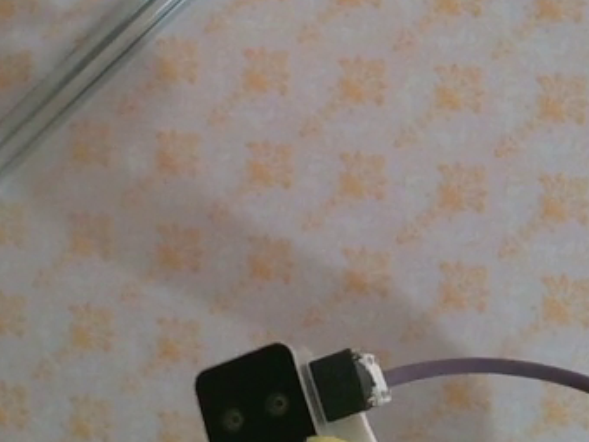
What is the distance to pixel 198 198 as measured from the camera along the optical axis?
0.686 meters

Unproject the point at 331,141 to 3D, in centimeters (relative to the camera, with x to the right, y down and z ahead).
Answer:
(3.6, -7.8, 67.1)

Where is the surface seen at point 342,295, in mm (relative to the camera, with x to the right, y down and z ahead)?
(46, 73, 664)

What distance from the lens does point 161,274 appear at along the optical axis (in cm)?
68.8

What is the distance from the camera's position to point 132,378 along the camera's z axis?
2.253 ft

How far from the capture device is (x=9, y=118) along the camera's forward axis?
68.3cm

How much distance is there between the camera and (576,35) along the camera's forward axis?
0.643 meters

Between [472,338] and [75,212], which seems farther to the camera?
[75,212]

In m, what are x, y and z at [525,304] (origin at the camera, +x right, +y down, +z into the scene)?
(0.217, 0.078, 0.641)

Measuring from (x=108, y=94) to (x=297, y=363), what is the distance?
53.0 cm

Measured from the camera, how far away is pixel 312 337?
66.7 cm

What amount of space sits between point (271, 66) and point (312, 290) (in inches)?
8.88

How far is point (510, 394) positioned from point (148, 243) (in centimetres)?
38.2

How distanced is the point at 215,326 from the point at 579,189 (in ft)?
1.221

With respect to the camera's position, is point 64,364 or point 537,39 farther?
point 64,364

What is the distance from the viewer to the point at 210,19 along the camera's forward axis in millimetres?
690

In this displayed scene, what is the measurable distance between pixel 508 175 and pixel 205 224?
298 millimetres

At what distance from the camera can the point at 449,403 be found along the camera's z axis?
649mm

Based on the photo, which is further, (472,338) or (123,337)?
(123,337)

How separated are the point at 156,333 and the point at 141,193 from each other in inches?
5.64

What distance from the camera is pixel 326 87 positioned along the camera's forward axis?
0.674 m
